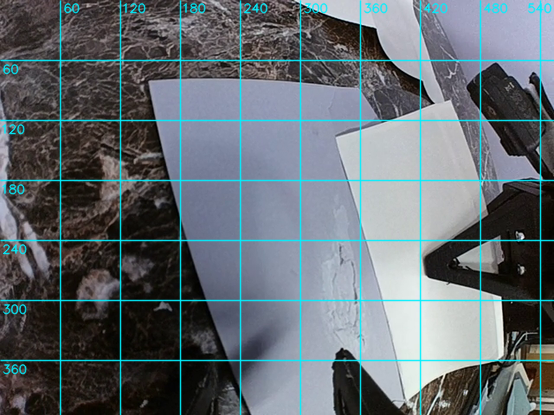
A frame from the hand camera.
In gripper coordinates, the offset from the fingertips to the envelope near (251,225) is 1 cm to the left, 3 cm up and 4 cm forward.
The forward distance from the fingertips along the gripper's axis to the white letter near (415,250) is 8 cm.
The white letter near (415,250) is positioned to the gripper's right.
